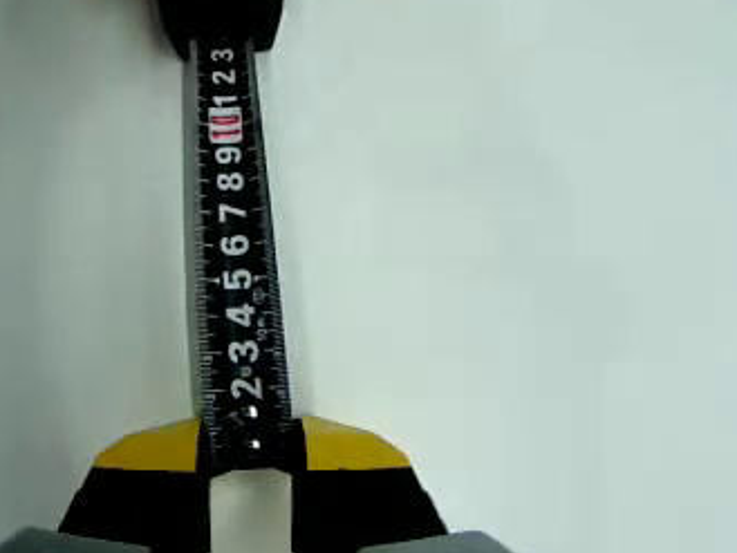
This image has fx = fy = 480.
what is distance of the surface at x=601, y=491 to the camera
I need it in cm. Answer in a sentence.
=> Seen from the camera, the surface at x=601, y=491 lies at a depth of 14.6 cm.
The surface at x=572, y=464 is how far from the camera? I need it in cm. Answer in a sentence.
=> Measured from the camera, the surface at x=572, y=464 is 14.6 cm away.
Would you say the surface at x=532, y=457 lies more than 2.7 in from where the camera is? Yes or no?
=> yes
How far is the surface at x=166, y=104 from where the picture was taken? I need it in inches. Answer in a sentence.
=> Looking through the camera, the surface at x=166, y=104 is about 5.7 in away.
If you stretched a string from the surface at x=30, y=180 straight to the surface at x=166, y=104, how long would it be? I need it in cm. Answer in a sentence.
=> The distance from the surface at x=30, y=180 to the surface at x=166, y=104 is 5.6 cm.
